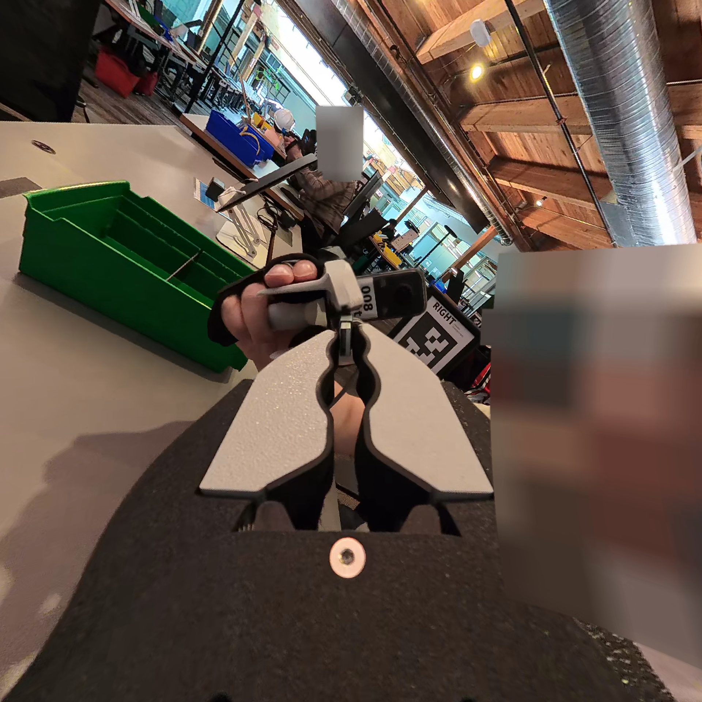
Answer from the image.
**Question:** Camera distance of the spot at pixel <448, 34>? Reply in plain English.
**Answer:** The distance between the camera and the spot at pixel <448, 34> comes out to 12.3 ft.

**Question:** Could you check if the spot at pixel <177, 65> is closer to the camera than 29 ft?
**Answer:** yes

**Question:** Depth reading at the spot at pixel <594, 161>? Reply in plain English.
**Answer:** The camera is separated from the spot at pixel <594, 161> by 12.2 ft.

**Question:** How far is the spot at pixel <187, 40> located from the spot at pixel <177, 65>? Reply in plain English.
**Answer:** The spot at pixel <177, 65> lies at a distance from the spot at pixel <187, 40> of about 2.3 ft.

